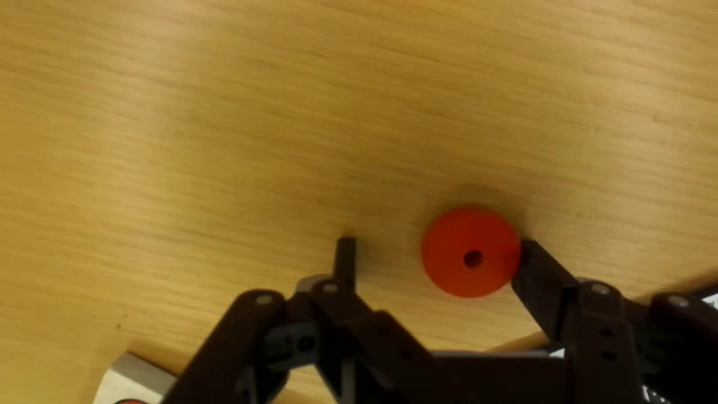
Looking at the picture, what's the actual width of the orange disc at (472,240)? Something like 3.7 centimeters.
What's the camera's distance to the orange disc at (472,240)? 15.4 centimeters or so.
